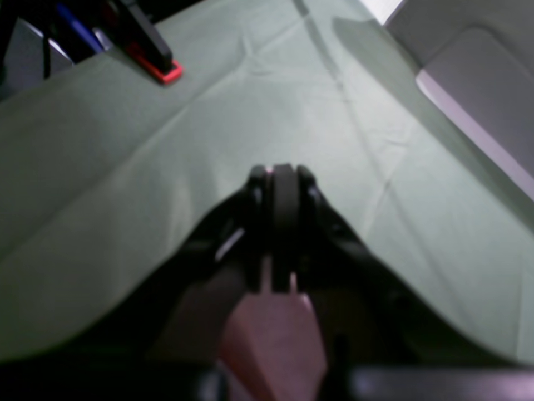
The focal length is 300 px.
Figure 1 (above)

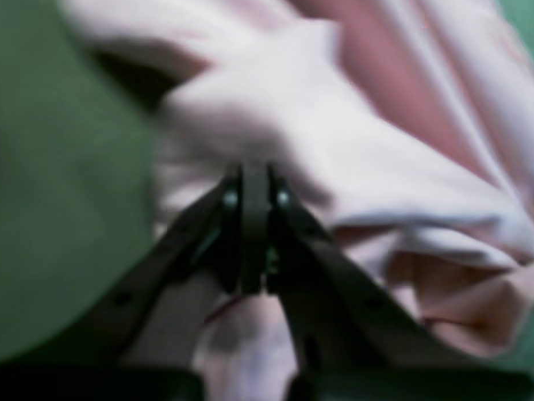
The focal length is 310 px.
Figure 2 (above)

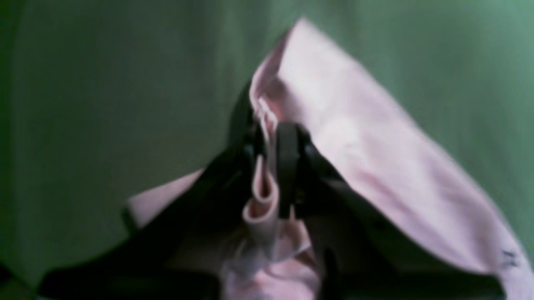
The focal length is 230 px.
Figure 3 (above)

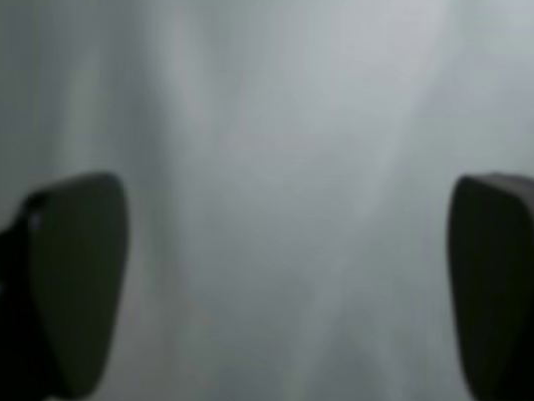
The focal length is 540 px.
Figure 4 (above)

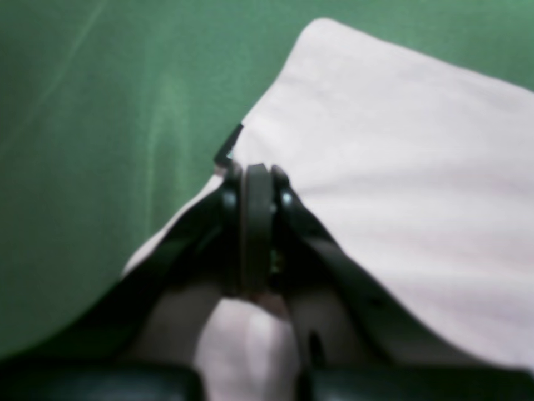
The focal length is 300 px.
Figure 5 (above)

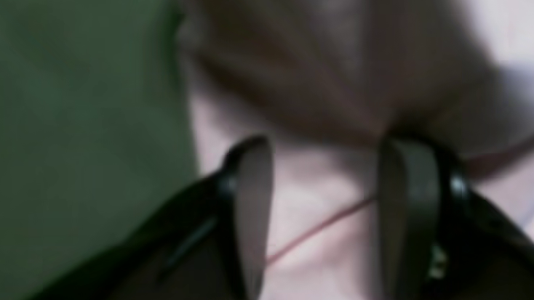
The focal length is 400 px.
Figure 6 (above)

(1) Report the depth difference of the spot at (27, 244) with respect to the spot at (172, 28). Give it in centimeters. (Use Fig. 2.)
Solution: -3.0 centimetres
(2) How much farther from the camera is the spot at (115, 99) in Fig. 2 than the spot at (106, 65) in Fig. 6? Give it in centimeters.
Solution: 3.2 centimetres
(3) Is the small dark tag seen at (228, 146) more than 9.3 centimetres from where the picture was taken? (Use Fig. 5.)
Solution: Yep
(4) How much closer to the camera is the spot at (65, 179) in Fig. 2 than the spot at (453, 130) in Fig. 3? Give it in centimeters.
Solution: 4.7 centimetres
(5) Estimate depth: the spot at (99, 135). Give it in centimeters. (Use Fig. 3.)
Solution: 12.2 centimetres
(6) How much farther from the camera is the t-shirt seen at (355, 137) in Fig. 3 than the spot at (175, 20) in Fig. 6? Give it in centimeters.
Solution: 3.2 centimetres
